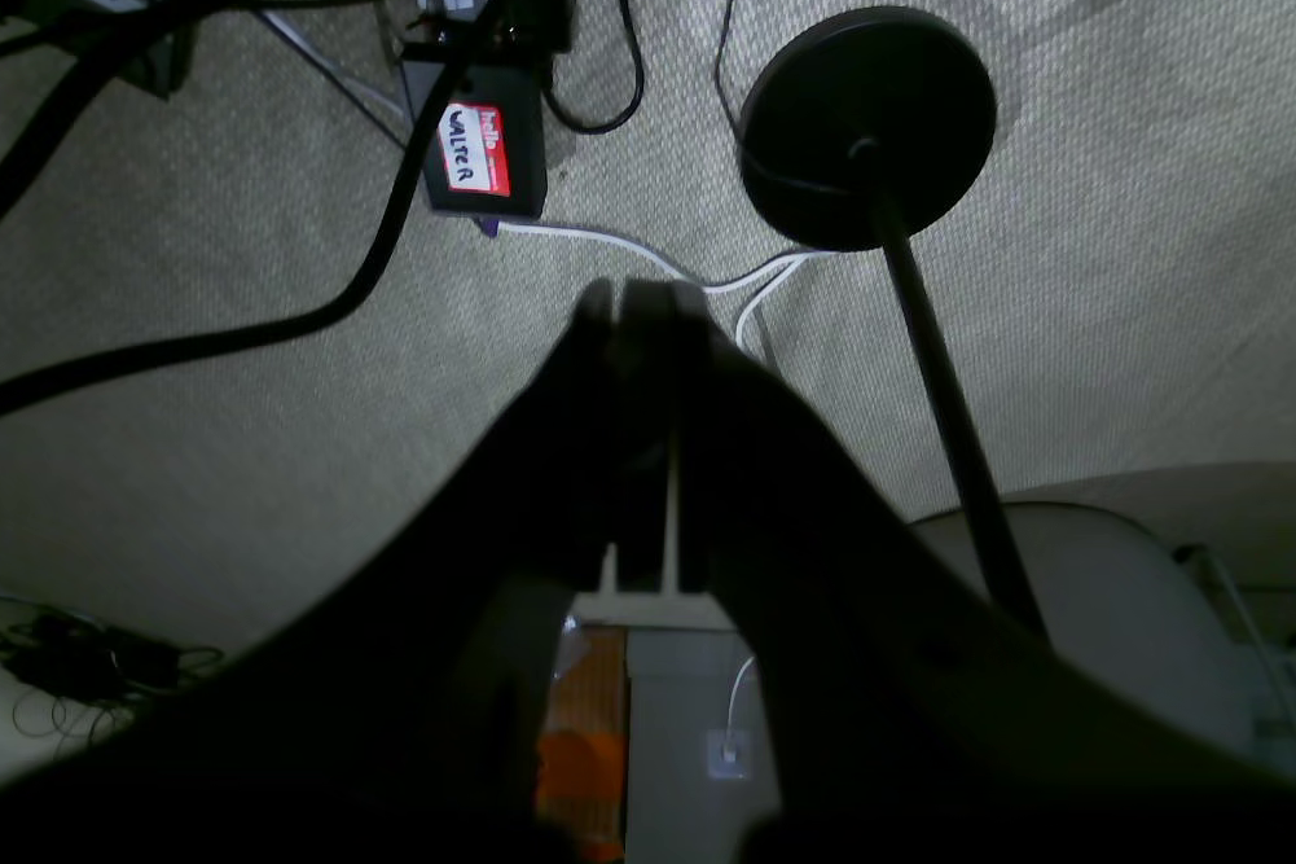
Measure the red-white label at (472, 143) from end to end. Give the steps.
Actual size ≈ 6.6 cm
Edges: (468, 102), (477, 193)
Apparent size = √((477 - 468)² + (193 - 102)²) = 91 px
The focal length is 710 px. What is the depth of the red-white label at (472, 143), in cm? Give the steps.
Distance from the camera = focal length × actual size / apparent size = 710 × 6.6 / 91 = 51.5 cm
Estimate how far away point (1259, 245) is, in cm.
69.8
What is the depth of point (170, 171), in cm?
63.1
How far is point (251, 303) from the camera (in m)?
0.755
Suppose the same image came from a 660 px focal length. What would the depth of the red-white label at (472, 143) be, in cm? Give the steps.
Distance from the camera = focal length × actual size / apparent size = 660 × 6.6 / 91 = 47.9 cm
